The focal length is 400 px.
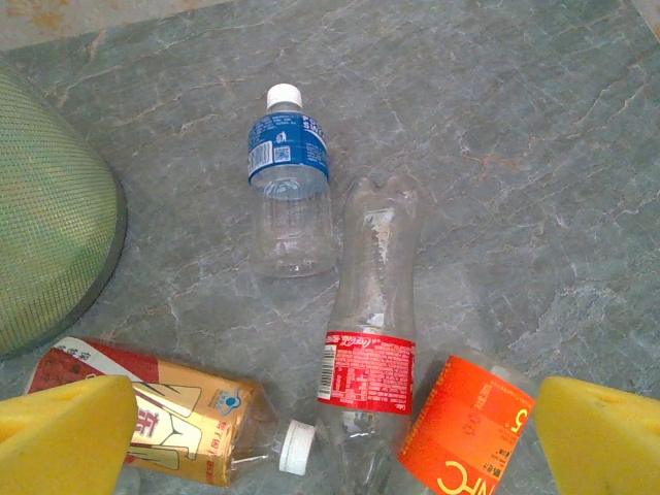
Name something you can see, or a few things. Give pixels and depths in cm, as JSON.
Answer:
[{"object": "red-label bottle", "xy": [369, 309], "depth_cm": 26.0}, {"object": "tan-label bottle", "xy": [175, 402], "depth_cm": 24.4}, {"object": "blue-label bottle", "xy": [289, 191], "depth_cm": 29.1}, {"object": "orange-label bottle", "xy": [464, 434], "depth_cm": 23.4}]

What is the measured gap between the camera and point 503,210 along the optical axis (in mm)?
342

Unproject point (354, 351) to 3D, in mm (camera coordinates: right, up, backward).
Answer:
(13, -67, -252)

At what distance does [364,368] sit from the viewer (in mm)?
247

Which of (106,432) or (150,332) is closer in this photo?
(106,432)

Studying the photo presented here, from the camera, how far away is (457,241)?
0.335m

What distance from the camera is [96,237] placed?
0.312 metres

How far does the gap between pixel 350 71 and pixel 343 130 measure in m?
0.069

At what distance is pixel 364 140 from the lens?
372 mm

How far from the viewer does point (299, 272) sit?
32.3cm

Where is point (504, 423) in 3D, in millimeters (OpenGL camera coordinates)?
(100, -105, -235)

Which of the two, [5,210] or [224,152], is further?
[224,152]

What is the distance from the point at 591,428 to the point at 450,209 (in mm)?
282

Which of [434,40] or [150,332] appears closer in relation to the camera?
[150,332]

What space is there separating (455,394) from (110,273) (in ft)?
0.943

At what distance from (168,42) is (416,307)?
14.69 inches

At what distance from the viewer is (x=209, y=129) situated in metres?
0.386

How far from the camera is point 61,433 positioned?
2.75 inches
